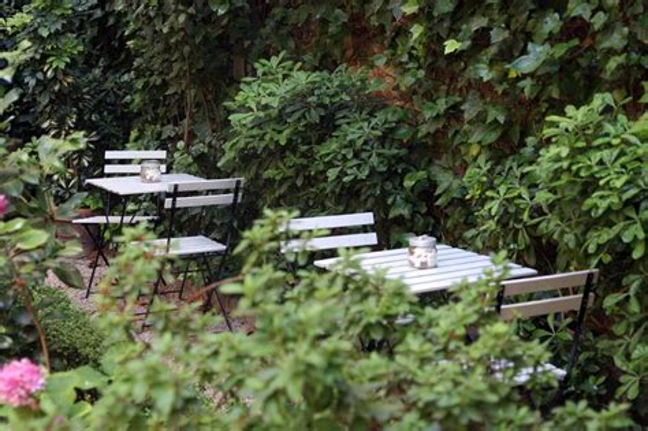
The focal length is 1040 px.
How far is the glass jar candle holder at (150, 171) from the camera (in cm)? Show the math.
Edge pixels: (150, 159), (150, 182)
True size ≈ 12.9 cm
Size in pixels = 182 - 159 = 23 px
Distance = focal length * true size / size in pixels = 1040 * 12.9 / 23 = 583.3 cm
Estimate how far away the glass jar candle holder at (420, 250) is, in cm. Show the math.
Edge pixels: (423, 234), (423, 269)
True size ≈ 12.4 cm
Size in pixels = 269 - 234 = 35 px
Distance = focal length * true size / size in pixels = 1040 * 12.4 / 35 = 368.5 cm
